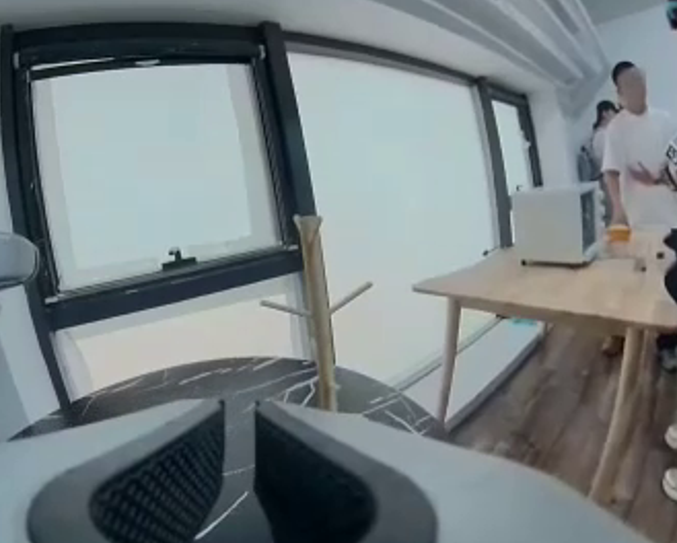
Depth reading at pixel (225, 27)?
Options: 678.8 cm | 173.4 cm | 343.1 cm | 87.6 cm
87.6 cm
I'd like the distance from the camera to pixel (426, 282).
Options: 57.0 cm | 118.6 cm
118.6 cm
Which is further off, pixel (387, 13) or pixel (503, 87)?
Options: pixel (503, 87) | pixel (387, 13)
pixel (503, 87)
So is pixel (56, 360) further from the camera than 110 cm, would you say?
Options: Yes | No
No
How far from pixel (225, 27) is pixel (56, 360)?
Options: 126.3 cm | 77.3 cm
126.3 cm
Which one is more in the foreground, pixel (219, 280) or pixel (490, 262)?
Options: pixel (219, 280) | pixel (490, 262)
pixel (219, 280)
